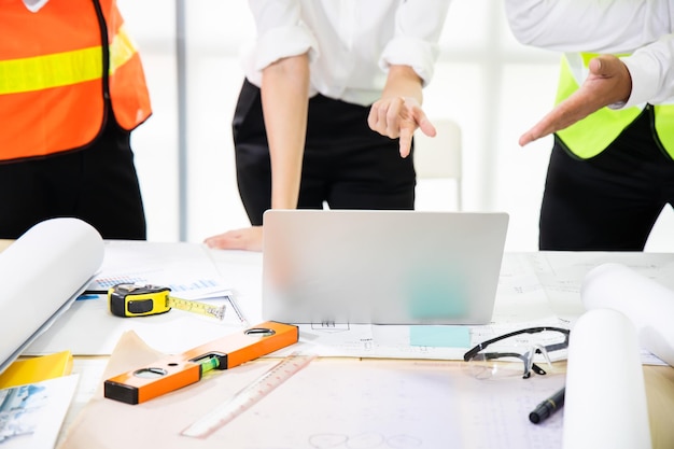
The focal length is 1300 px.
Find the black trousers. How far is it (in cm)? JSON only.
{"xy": [325, 160], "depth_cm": 252.1}
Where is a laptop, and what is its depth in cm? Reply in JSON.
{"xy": [380, 266], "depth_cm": 175.7}
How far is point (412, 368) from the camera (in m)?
1.627
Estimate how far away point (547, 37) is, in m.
2.508
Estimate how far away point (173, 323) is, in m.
1.786
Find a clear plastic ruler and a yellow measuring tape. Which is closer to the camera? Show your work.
Clear plastic ruler: pixel (248, 395), depth ~ 152.6 cm
Yellow measuring tape: pixel (154, 302), depth ~ 181.3 cm
Comparison: 152.6 < 181.3
Closer to the camera: clear plastic ruler
